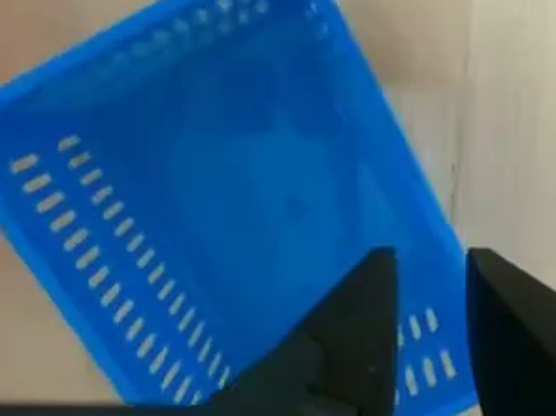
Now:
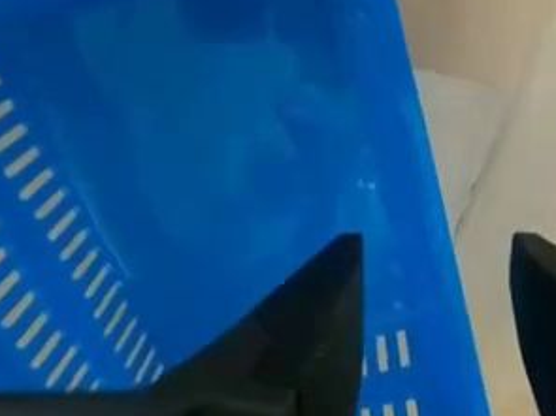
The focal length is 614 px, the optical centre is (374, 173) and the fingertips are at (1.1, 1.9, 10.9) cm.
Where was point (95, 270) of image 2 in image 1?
[174, 294]
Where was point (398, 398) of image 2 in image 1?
[433, 352]
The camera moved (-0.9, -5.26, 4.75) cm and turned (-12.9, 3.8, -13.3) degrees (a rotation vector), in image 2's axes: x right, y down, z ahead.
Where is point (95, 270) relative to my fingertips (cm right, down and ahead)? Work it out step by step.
In image 1: (174, 294)
Lens distortion: small
Without the rotation = (174, 294) rotated by (12.9, -3.8, 13.3) degrees = (123, 102)
Parallax in y = 102 - 270 = -168 px
Pixels from centre = 102 - 173 = -71 px
Depth = (focal length * move down - pixels from centre * move ahead) / parallax = (614 * (-5.26) - (-71) * 4.75) / (-168) = (-3229.64 - (-337.25)) / (-168) = -2892.39 / (-168) = 17.2 cm
Right of the camera = (x - centre x) * depth / focal length = (95 - 374) * 17.2 / 614 = -7.8 cm
Down from the camera = (y - centre y) * depth / focal length = (270 - 173) * 17.2 / 614 = 2.7 cm
From the fingertips = (right, down, depth) - fingertips = (-7.8, 2.7, 17.2) - (1.1, 1.9, 10.9) = (-8.9, 0.8, 6.3) cm
Between the fingers? no
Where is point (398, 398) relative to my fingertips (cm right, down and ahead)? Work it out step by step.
In image 1: (433, 352)
Lens distortion: small
Without the rotation = (433, 352) rotated by (12.9, -3.8, 13.3) degrees = (365, 214)
Parallax in y = 214 - 398 = -184 px
Pixels from centre = 214 - 173 = 41 px
Depth = (focal length * move down - pixels from centre * move ahead) / parallax = (614 * (-5.26) - 41 * 4.75) / (-184) = (-3229.64 - 194.75) / (-184) = -3424.39 / (-184) = 18.6 cm
Right of the camera = (x - centre x) * depth / focal length = (398 - 374) * 18.6 / 614 = 0.7 cm
Down from the camera = (y - centre y) * depth / focal length = (398 - 173) * 18.6 / 614 = 6.8 cm
From the fingertips = (right, down, depth) - fingertips = (0.7, 6.8, 18.6) - (1.1, 1.9, 10.9) = (-0.4, 4.9, 7.7) cm
Between the fingers? no
